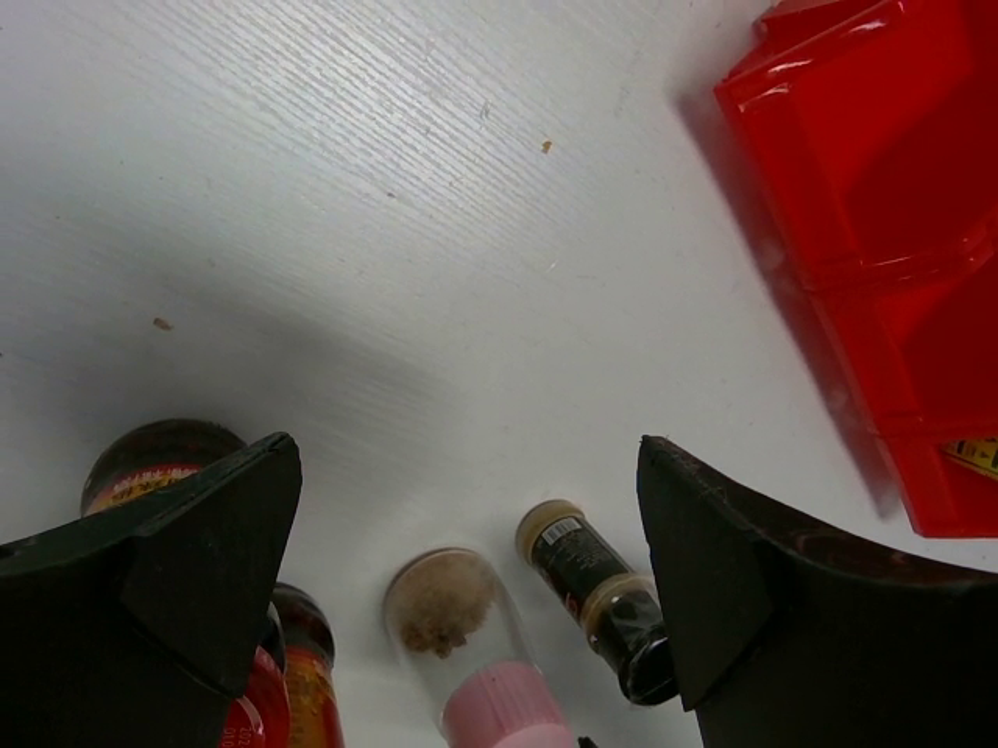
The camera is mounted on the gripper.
1. What's the remaining forward stroke to the red tray at pixel column 861, row 105?
A. 228 mm
B. 141 mm
A
2. I need to line up with the red tray at pixel column 861, row 105. How far sideways?
A. right: 197 mm
B. left: 197 mm
A
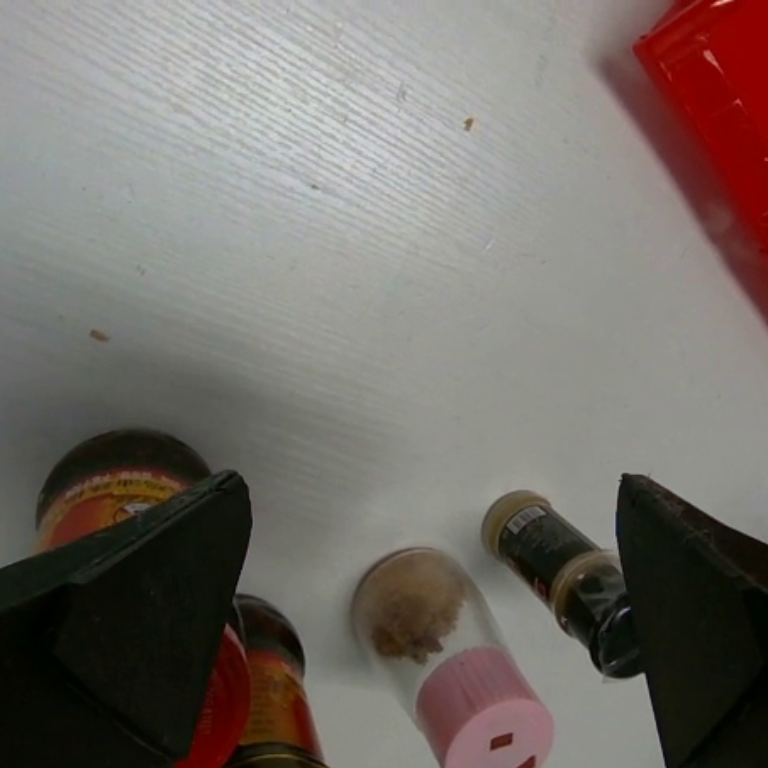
3. What's the remaining forward stroke to the jar at pixel column 422, row 619?
A. 33 mm
B. 7 mm
C. 15 mm
A
4. I need to line up with the jar at pixel column 422, row 619. How far sideways? No need to be exact.
left: 8 mm
